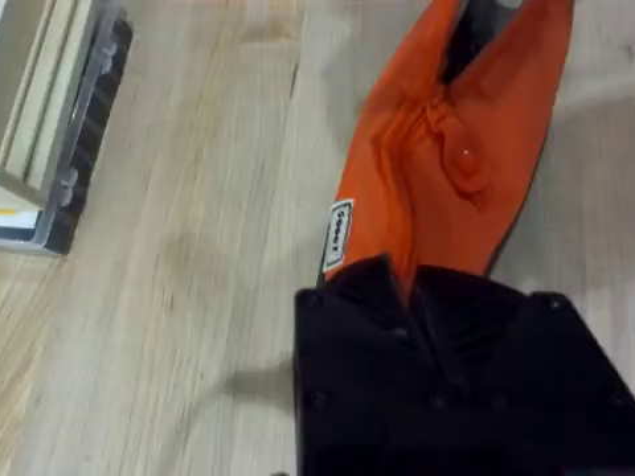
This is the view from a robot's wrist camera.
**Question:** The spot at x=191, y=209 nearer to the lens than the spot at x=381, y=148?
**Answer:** no

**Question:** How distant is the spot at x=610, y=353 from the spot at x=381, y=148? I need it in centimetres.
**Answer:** 16.7 centimeters

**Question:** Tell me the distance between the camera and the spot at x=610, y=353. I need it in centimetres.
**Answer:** 26.2 centimeters

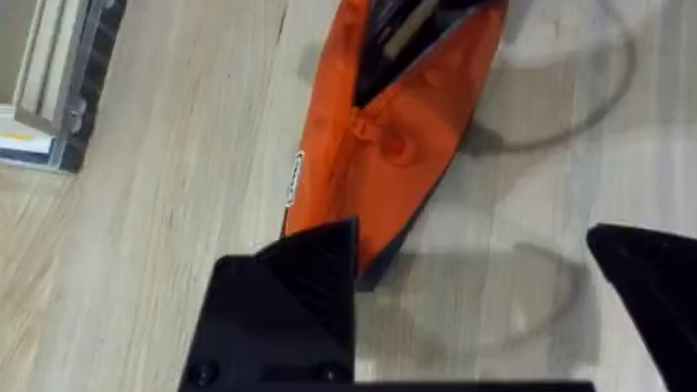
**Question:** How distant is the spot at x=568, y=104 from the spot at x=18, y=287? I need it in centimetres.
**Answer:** 44.1 centimeters

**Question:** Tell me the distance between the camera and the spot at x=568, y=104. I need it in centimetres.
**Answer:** 37.2 centimeters

